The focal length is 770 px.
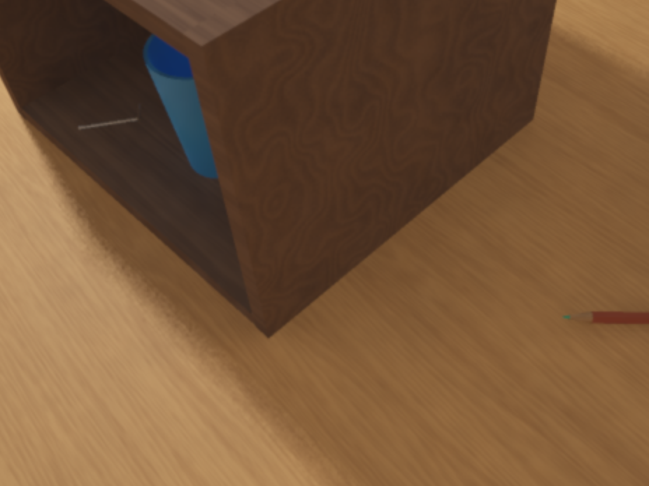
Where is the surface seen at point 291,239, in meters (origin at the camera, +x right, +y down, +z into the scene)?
(-0.020, -0.002, 0.479)

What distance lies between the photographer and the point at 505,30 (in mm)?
527

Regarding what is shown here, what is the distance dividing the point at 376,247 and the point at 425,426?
0.145 m

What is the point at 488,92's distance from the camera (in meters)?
0.561

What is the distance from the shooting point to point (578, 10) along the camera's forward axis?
0.738m

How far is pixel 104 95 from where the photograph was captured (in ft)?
2.233

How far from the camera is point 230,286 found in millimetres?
541

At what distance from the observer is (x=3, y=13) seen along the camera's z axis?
618mm

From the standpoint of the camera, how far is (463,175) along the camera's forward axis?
609 millimetres

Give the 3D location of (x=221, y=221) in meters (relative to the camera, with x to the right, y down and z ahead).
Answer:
(-0.077, -0.016, 0.580)

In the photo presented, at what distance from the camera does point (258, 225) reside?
17.53 inches

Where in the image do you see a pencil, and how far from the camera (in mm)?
[645,317], 510 mm

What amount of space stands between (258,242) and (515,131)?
0.283 m
